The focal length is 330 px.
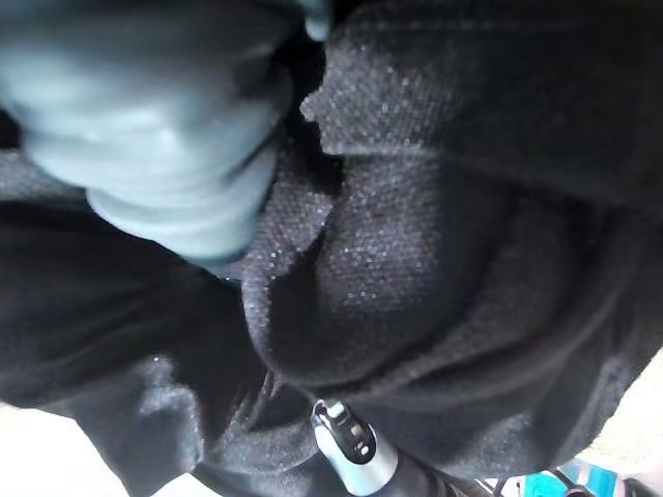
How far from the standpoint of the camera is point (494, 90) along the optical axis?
6.0 cm

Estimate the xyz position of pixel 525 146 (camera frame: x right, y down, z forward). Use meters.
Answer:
(0.039, -0.022, 0.062)

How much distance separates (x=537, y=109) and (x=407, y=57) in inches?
1.08

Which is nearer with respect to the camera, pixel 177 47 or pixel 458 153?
pixel 177 47

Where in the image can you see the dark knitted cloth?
[435,269]

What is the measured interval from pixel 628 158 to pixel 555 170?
0.01 m

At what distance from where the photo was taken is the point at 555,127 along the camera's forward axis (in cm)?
6.0

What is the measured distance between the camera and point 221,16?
0.04 metres

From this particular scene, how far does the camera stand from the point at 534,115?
0.199 feet

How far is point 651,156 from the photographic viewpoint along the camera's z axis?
6.1 cm

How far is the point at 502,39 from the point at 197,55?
0.05 meters

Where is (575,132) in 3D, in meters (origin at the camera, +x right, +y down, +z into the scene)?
(0.048, -0.024, 0.060)

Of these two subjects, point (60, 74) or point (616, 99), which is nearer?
point (60, 74)

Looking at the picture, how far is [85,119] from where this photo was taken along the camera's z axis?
0.131ft

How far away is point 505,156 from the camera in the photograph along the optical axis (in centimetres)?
6.2

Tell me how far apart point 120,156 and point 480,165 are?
58 millimetres

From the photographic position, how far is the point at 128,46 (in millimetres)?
35
